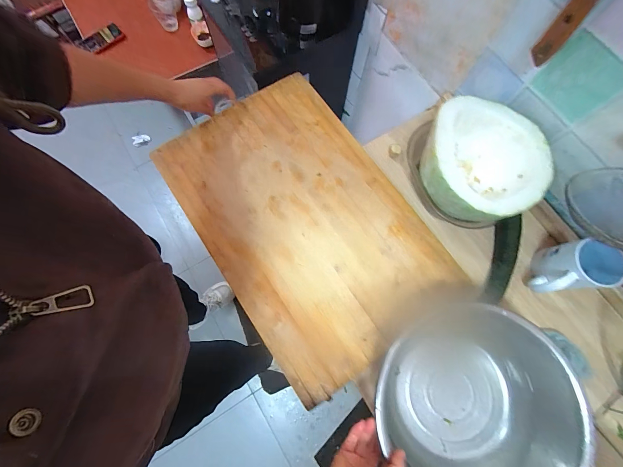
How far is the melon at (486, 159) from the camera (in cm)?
49.9
